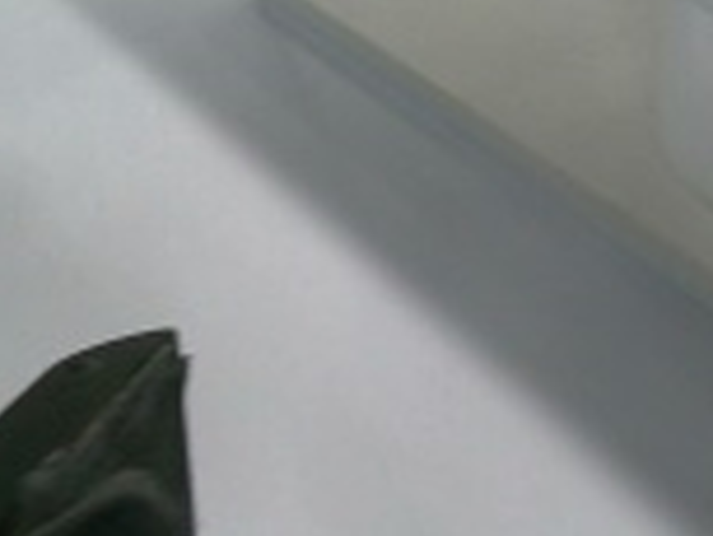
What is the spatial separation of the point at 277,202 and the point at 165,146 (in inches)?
1.64

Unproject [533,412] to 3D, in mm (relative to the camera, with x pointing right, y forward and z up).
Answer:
(37, 209, -30)

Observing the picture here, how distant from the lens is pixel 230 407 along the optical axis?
22.4 cm

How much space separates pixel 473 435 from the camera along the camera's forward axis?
0.683 ft

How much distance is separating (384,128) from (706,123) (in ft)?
0.325

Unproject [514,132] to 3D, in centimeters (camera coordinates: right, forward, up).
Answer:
(3.8, 24.3, 3.2)

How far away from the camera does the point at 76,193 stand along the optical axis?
27.9cm

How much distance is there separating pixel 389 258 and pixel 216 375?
0.049 meters

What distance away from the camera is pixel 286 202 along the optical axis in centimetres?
26.3

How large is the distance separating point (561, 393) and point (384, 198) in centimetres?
7.5

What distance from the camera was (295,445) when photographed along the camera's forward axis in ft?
0.704

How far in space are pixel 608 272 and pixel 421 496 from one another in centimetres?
7.0

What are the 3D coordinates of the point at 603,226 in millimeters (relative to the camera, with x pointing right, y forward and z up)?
(57, 229, 10)

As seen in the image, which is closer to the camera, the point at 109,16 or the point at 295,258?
the point at 295,258

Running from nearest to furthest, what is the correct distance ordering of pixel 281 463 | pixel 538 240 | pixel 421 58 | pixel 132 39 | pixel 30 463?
pixel 30 463
pixel 281 463
pixel 538 240
pixel 421 58
pixel 132 39

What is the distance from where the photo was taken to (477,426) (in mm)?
209

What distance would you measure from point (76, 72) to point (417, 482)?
0.177 m

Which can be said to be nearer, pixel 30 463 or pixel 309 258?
pixel 30 463

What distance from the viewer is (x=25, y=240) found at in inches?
10.65

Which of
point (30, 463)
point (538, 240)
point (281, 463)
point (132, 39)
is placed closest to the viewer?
point (30, 463)

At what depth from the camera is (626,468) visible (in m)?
0.196

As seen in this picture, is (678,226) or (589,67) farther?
(589,67)

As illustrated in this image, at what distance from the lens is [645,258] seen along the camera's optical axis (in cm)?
22.3
